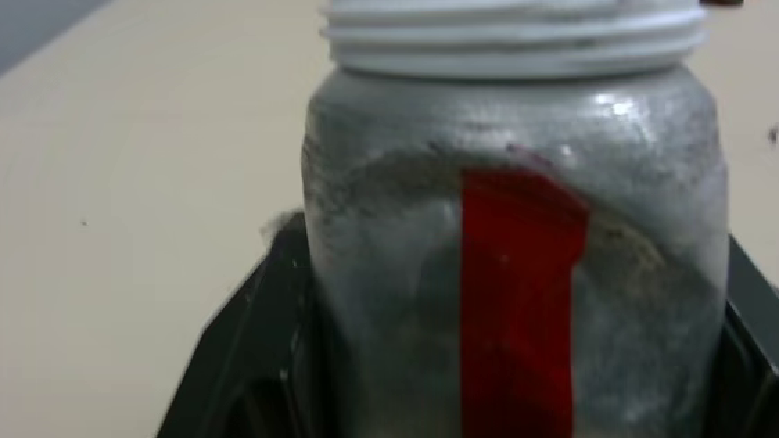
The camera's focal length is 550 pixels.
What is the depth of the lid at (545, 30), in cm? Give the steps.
Actual size ≈ 4.1 cm
Edges: (330, 40), (701, 23)
Apparent size = √((701 − 330)² + (40 − 23)²) = 371 px
Distance = focal length × actual size / apparent size = 550 × 4.1 / 371 = 6.1 cm
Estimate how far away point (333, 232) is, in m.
0.062
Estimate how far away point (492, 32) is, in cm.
5.7
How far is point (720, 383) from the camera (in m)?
0.062
